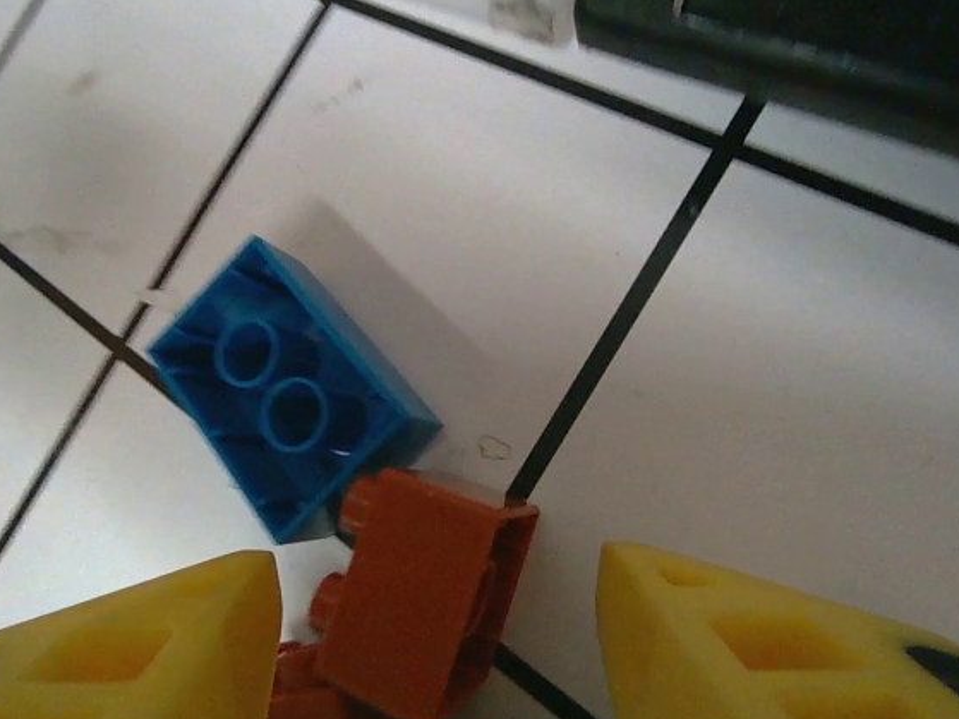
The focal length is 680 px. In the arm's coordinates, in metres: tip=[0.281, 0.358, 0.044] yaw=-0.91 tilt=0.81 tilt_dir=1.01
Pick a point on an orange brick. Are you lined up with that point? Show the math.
Orange brick: at (429, 601)
Going straight down, the gripper lands at: (438, 582)
Gap right in the image ≈ -0.002 m
Gap up in the image ≈ -0.002 m
Image right, in the arm's axes = (cos(yaw), sin(yaw)) = (cos(-0.91), sin(-0.91)) = (0.614, -0.790)
Image up, in the arm's axes = (-sin(yaw), cos(yaw)) = (0.790, 0.614)
Move = gap right × image right + gap up × image up = -0.002 × (0.614, -0.790) + (-0.002) × (0.790, 0.614) = (-0.003, 0.000) m
Target = tip + move = (0.281, 0.358) + (-0.003, 0.000) = (0.278, 0.358) m
Distance to move = √((-0.003)² + 0.000²) = 0.003 m
Lined up (within 0.02 m)? 0.003 < 0.02, so yes
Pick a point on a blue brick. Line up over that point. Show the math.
Blue brick: at (283, 395)
Going straight down, the gripper lands at: (438, 582)
Gap right in the image ≈ -0.032 m
Gap up in the image ≈ 0.031 m
Image right, in the arm's axes = (cos(yaw), sin(yaw)) = (cos(-0.91), sin(-0.91)) = (0.614, -0.790)
Image up, in the arm's axes = (-sin(yaw), cos(yaw)) = (0.790, 0.614)
Move = gap right × image right + gap up × image up = -0.032 × (0.614, -0.790) + 0.031 × (0.790, 0.614) = (0.005, 0.044) m
Target = tip + move = (0.281, 0.358) + (0.005, 0.044) = (0.286, 0.402) m
Distance to move = √(0.005² + 0.044²) = 0.044 m
Lined up already (within 0.02 m)? 0.044 ≥ 0.02, so no
